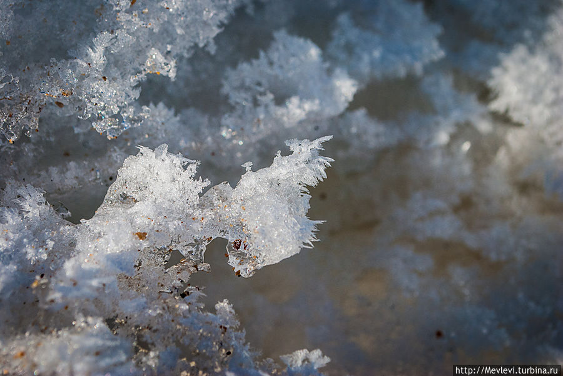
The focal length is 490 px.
Query: Give me the width of the translucent ice flake @ x=269, y=208, please. I need it in mm.
Result: 20
Query: How long is the translucent ice flake @ x=269, y=208, measured along its longest visible side, in mm?
Result: 30
